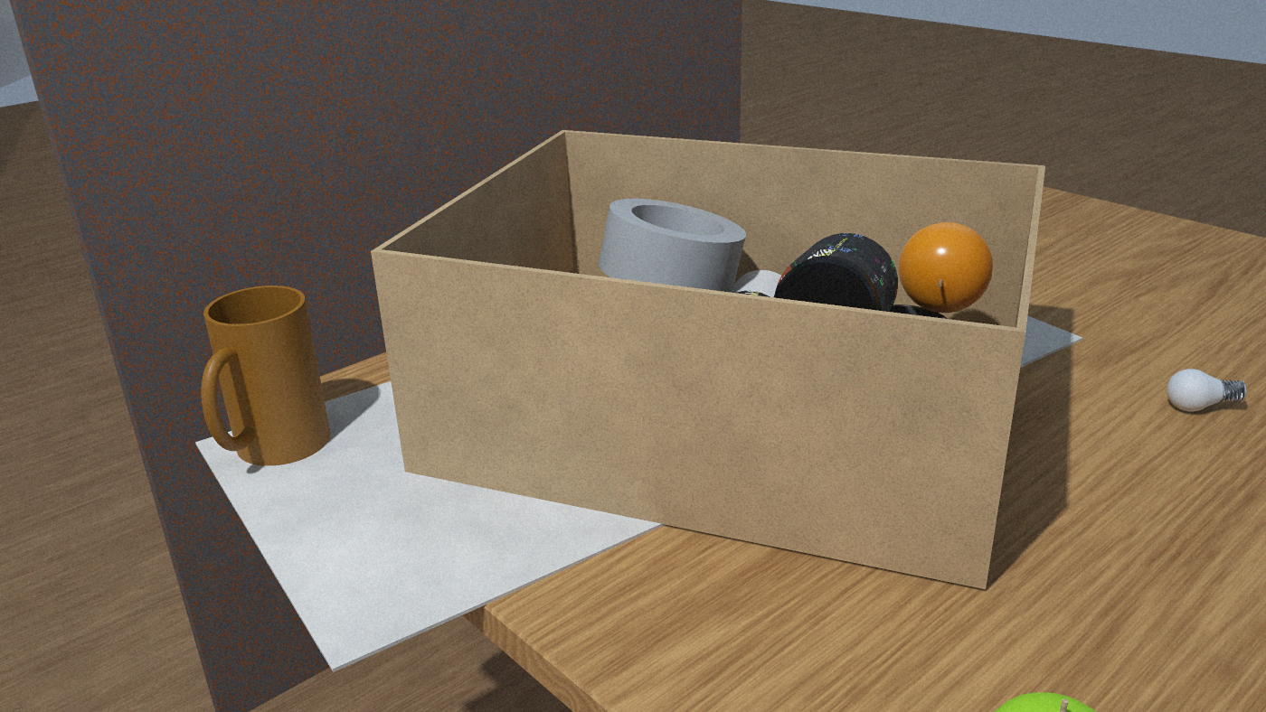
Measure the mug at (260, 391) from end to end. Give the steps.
Real size ≈ 13.2 cm
Endpoints: (241, 289), (275, 465)
Size in pixels = √((275 - 241)² + (465 - 289)²) = 179 px
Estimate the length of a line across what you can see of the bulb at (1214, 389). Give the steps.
Real size ≈ 5.8 cm
Endpoints: (1166, 389), (1246, 389)
Size in pixels = 1246 - 1166 = 80 px
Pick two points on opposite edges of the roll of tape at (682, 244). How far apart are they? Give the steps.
Real size ≈ 10.7 cm
Endpoints: (604, 235), (741, 252)
Size in pixels = √((741 - 604)² + (252 - 235)²) = 138 px
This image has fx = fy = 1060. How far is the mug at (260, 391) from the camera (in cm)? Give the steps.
Depth = focal length · real size / size in pixels = 1060 · 13.2 / 179 = 78.2 cm
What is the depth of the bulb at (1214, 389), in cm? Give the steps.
Depth = focal length · real size / size in pixels = 1060 · 5.8 / 80 = 76.8 cm
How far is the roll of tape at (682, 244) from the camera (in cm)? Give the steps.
Depth = focal length · real size / size in pixels = 1060 · 10.7 / 138 = 82.2 cm
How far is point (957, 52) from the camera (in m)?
4.814
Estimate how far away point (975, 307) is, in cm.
86.0
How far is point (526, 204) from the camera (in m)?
0.872
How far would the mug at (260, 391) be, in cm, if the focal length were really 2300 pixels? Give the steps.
Depth = focal length · real size / size in pixels = 2300 · 13.2 / 179 = 169.6 cm
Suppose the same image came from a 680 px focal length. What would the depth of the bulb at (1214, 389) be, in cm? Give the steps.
Depth = focal length · real size / size in pixels = 680 · 5.8 / 80 = 49.3 cm
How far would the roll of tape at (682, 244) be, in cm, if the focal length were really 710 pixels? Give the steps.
Depth = focal length · real size / size in pixels = 710 · 10.7 / 138 = 55.1 cm
